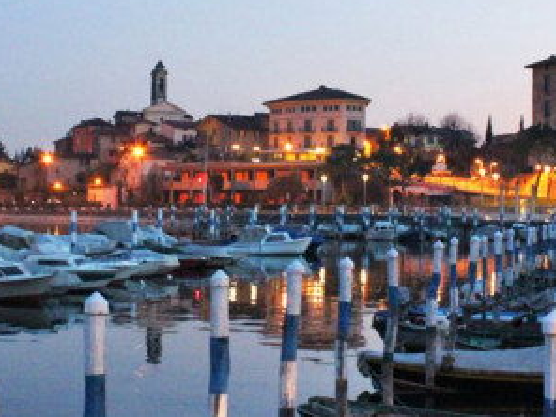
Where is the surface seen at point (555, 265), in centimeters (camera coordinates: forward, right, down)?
(5060, 1269, 262)

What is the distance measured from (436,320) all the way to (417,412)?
821cm

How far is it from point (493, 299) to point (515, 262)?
10.3 m

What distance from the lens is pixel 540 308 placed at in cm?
3344

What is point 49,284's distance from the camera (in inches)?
1801

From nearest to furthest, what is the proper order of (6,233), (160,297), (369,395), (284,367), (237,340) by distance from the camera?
(284,367) < (369,395) < (237,340) < (160,297) < (6,233)

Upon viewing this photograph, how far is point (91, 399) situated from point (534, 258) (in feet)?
141

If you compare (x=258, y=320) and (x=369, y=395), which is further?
(x=258, y=320)

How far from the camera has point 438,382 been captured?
25.5 meters

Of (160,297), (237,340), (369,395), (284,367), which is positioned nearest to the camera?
(284,367)

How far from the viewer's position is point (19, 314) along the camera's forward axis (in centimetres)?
4338

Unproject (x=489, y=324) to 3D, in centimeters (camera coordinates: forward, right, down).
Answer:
(3155, 601, 327)

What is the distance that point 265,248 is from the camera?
249 feet

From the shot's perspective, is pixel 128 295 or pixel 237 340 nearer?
pixel 237 340

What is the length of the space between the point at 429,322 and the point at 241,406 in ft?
15.6

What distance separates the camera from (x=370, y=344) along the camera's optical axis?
37.0 metres

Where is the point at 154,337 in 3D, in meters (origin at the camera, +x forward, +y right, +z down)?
(37.58, -4.10, 4.28)

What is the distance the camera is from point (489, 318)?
33764mm

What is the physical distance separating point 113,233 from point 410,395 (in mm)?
51067

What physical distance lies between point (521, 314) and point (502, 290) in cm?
801

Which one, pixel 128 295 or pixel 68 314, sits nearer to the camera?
pixel 68 314

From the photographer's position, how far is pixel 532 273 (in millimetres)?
47446

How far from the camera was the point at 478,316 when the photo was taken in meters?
34.6
